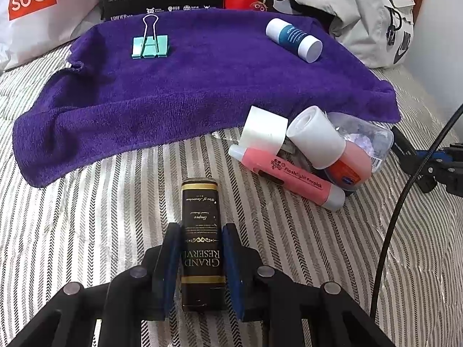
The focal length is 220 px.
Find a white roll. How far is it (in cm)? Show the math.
Position in the image: (263, 133)
Opposite edges: (244, 125), (284, 140)
Size in the image = √((284 - 244)² + (140 - 125)²) = 43 px
True size ≈ 2.8 cm
Distance = focal length · true size / size in the image = 220 · 2.8 / 43 = 14.3 cm
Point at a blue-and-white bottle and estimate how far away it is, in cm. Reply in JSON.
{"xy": [293, 39], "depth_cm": 22.4}
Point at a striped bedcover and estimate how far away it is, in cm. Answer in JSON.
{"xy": [43, 248], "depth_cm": 11.6}
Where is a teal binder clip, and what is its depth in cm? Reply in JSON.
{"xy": [149, 46], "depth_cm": 22.1}
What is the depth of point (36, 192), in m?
0.14
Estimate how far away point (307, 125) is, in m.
0.12
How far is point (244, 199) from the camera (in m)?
0.14
